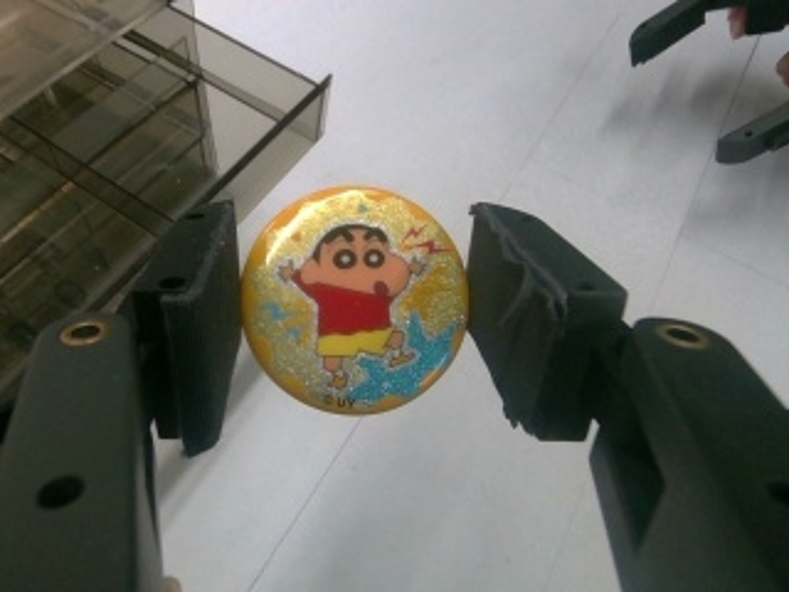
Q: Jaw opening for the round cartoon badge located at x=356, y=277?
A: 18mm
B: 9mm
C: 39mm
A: C
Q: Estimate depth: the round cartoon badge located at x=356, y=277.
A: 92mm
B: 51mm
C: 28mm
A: A
